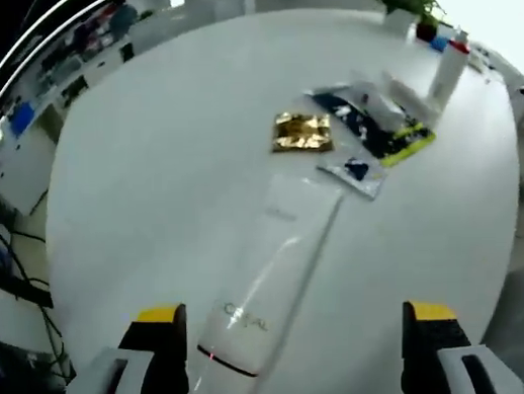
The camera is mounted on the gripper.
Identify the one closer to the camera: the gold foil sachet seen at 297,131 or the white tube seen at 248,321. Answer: white tube
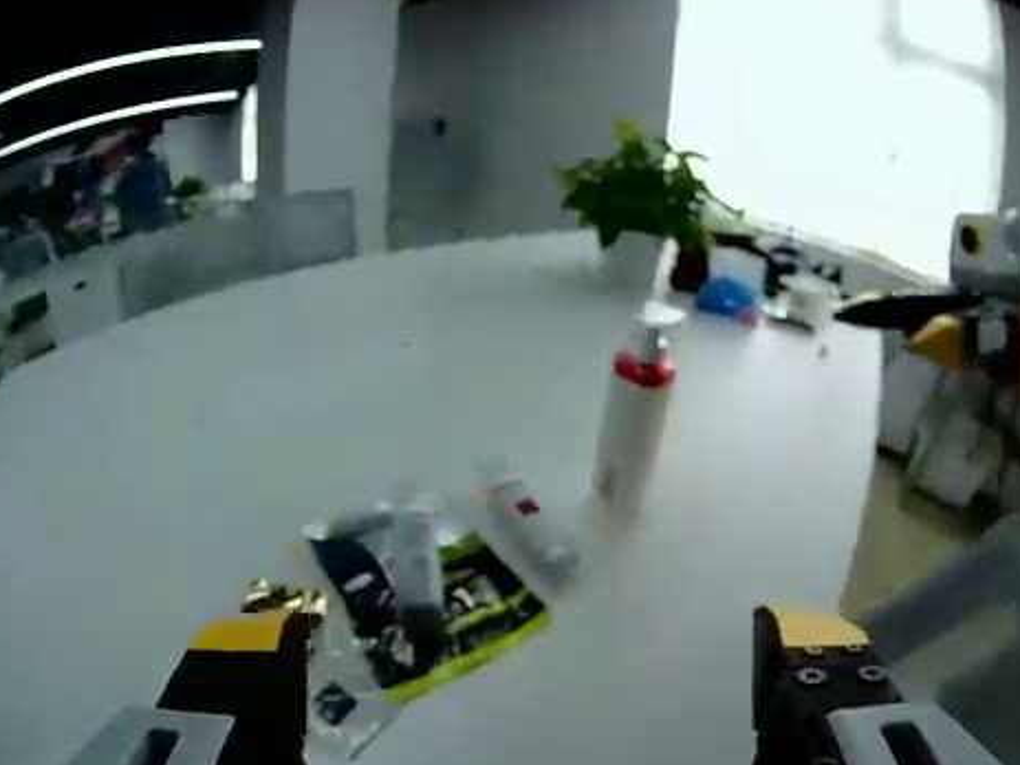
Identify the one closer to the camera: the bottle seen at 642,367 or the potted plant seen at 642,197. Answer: bottle
